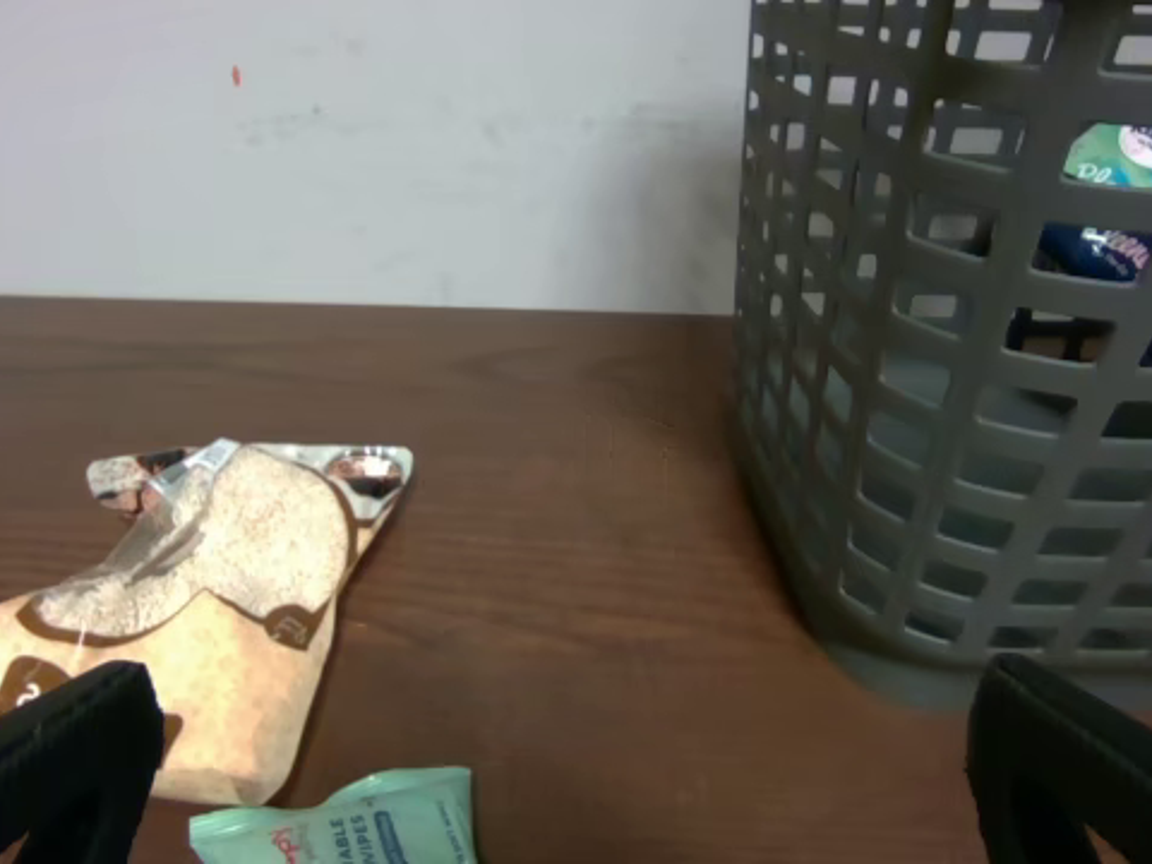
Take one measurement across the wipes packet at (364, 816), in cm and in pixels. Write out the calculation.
Actual span: about 8.4 cm
Opposite edges: (193, 816), (471, 816)
Apparent span = 471 - 193 = 278 px
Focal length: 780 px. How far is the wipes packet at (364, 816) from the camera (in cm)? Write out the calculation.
Depth = focal length * actual span / apparent span = 780 * 8.4 / 278 = 23.6 cm
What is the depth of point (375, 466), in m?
0.39
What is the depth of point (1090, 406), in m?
0.20
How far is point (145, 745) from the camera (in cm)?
9.6
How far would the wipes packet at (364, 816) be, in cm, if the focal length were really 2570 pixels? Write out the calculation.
Depth = focal length * actual span / apparent span = 2570 * 8.4 / 278 = 77.7 cm
